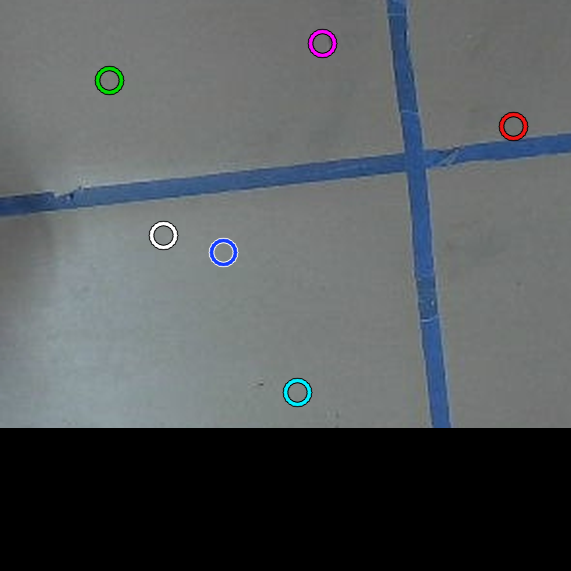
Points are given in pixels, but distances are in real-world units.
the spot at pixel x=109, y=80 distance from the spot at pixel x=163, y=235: 8.6 cm.
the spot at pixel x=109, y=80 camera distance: 47.6 cm.
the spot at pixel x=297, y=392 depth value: 48.4 cm.
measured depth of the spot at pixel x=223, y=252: 48.0 cm.
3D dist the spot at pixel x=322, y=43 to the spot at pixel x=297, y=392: 18.6 cm.
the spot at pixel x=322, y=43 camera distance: 47.1 cm.
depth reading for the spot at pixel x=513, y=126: 47.1 cm.
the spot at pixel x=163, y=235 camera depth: 48.1 cm.
